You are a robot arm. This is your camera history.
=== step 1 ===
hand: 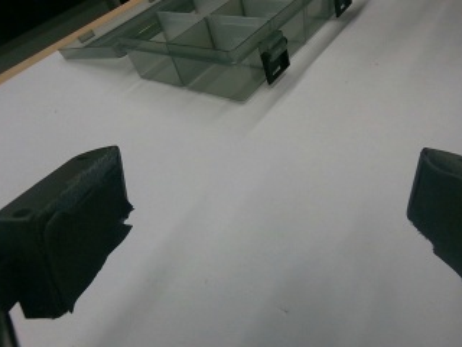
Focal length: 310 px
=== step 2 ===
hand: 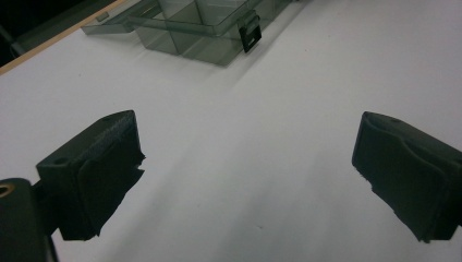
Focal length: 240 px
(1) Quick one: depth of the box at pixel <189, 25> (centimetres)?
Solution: 20.8cm.
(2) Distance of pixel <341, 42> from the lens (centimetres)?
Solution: 21.9cm or so.
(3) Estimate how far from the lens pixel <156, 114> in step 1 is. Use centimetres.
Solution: 25.4cm.
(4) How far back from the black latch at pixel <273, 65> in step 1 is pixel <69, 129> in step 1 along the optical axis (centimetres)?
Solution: It's 3.6cm farther away.
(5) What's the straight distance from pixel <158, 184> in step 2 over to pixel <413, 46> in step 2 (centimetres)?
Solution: Around 23.1cm.
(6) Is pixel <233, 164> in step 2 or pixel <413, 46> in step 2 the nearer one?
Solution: pixel <233, 164> in step 2
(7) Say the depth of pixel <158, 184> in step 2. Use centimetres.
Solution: The depth is 15.6cm.
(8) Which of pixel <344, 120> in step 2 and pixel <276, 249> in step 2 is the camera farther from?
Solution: That's pixel <344, 120> in step 2.
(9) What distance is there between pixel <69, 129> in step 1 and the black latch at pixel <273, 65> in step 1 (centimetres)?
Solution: Best guess: 17.6cm.
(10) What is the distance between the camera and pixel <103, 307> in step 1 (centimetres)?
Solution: Roughly 14.9cm.
